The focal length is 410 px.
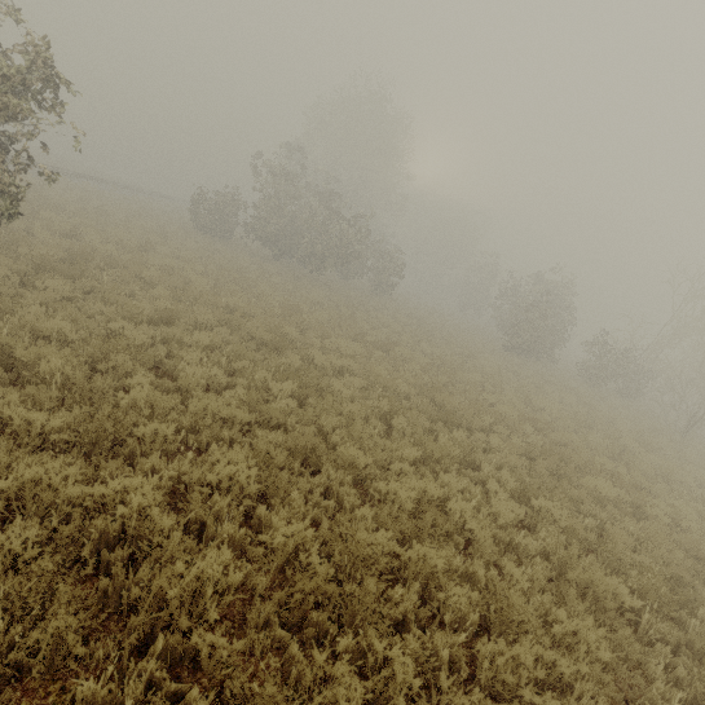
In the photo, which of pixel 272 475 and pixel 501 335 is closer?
pixel 272 475

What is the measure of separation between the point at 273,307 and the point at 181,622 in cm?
1313

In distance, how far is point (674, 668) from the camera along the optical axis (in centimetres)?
531

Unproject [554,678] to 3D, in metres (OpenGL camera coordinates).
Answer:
(2.17, -3.49, -4.32)

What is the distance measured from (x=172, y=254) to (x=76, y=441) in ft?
52.2

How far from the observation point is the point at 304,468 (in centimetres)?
685

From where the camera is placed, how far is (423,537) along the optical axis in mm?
5595

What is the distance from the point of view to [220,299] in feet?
42.4

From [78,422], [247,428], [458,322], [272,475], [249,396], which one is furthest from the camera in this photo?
[458,322]

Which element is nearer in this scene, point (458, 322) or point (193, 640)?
point (193, 640)

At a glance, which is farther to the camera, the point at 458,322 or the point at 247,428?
the point at 458,322

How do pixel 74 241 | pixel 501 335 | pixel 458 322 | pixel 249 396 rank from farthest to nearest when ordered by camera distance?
pixel 501 335, pixel 458 322, pixel 74 241, pixel 249 396

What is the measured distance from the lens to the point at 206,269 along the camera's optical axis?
58.9 feet

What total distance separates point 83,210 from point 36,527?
19.3 meters

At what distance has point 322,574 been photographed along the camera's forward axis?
4358mm

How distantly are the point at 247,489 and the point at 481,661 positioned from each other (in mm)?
3145

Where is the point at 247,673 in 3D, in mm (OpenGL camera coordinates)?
(-833, -2580, -3374)

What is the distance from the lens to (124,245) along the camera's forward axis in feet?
50.6

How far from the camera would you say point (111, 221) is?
857 inches

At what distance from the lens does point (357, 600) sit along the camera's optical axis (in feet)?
13.7

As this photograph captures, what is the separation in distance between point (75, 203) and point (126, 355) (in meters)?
19.6

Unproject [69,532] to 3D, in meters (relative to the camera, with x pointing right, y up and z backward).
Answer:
(-2.51, -1.60, -3.82)

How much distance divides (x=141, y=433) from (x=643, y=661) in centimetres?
713
